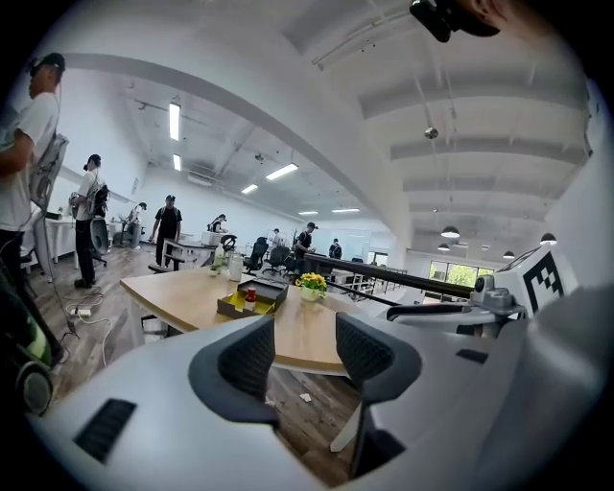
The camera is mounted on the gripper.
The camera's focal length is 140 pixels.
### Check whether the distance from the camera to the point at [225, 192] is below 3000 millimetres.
No.

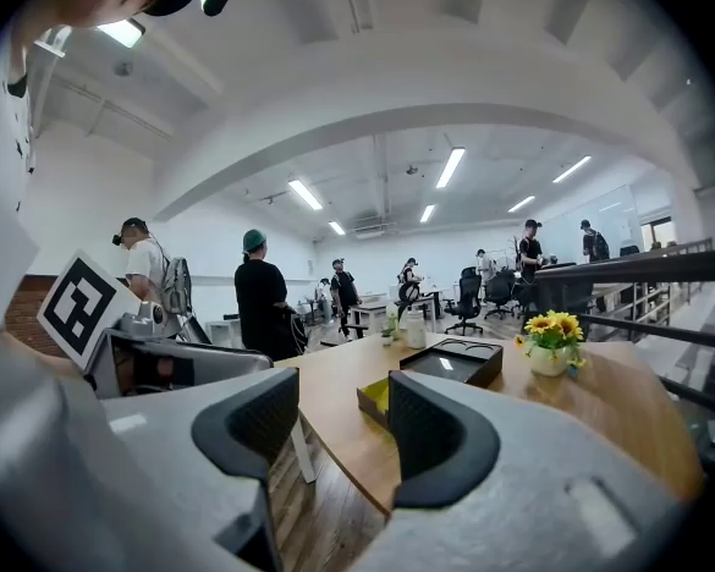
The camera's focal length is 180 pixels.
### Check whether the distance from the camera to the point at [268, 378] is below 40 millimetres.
No.

